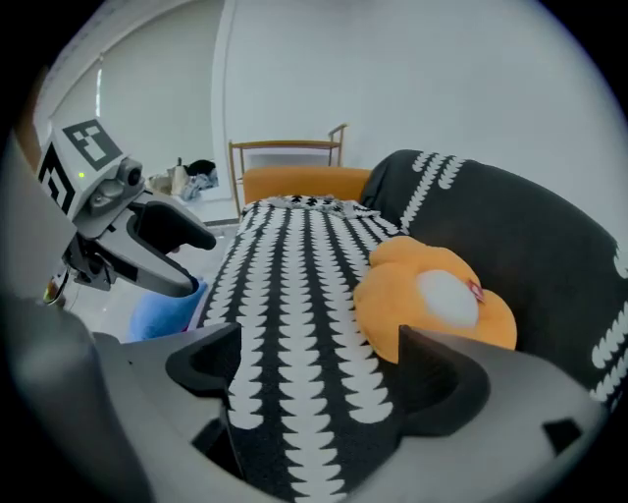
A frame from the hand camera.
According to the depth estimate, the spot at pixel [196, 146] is 89.2 cm from the camera.
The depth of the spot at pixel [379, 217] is 60.0 cm.
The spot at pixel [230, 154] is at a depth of 73.5 cm.
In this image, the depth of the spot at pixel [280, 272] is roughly 28.0 cm.
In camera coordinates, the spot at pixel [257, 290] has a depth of 23.8 cm.
